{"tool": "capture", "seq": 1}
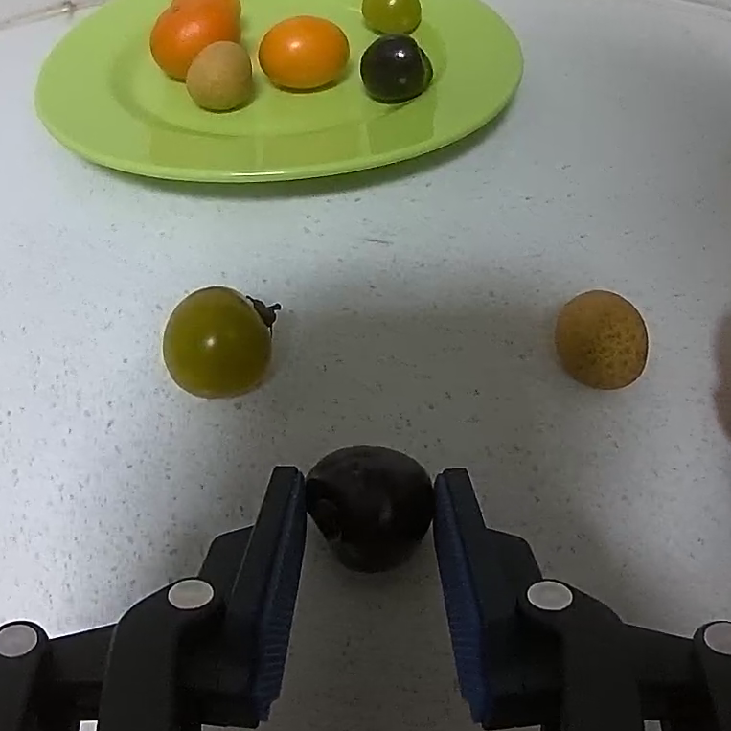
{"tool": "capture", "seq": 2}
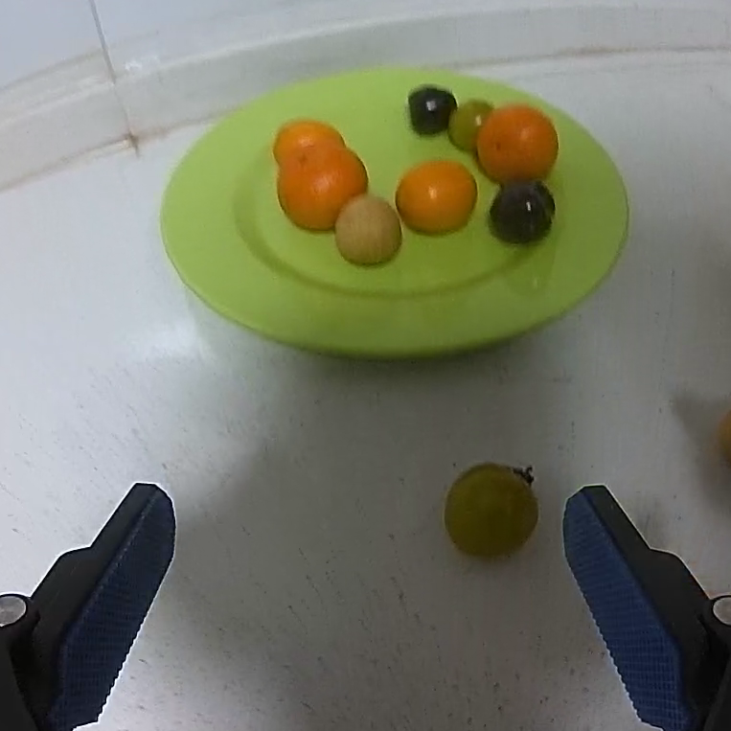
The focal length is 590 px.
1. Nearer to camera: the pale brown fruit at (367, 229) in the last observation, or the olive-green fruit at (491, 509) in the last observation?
the olive-green fruit
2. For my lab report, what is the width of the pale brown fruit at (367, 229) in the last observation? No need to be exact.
0.03 m
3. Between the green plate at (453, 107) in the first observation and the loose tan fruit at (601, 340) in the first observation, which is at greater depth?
the green plate
